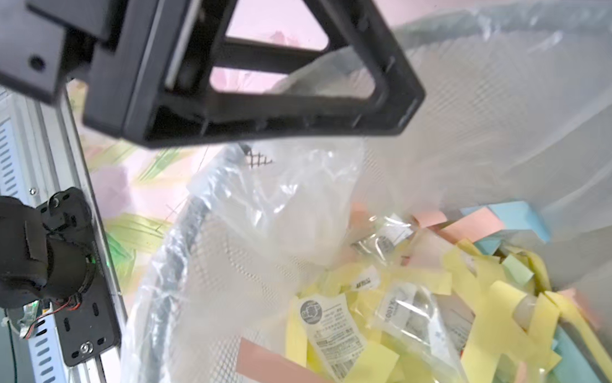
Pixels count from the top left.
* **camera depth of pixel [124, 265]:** 0.426 m
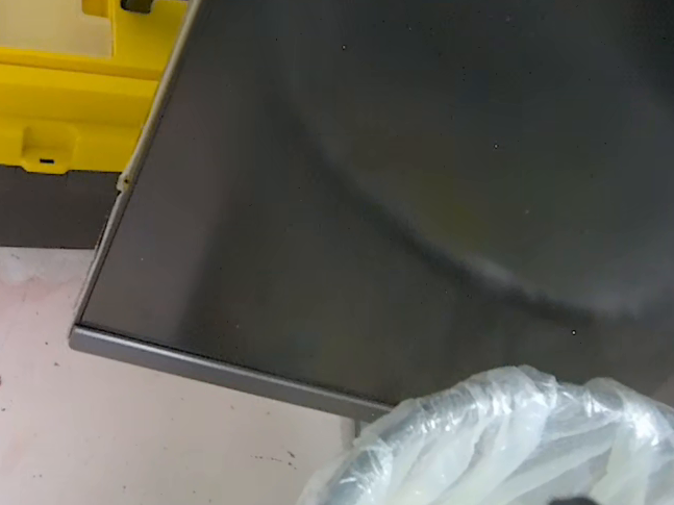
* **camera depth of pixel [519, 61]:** 0.170 m
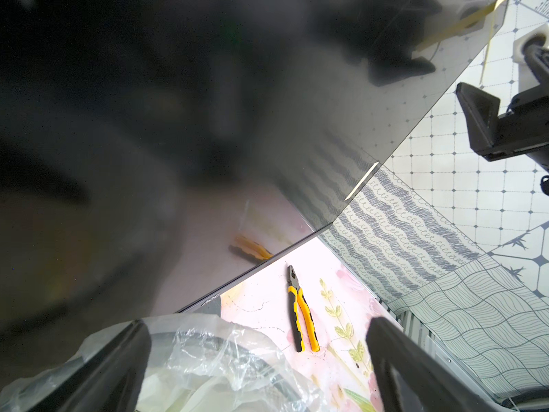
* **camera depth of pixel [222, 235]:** 0.173 m
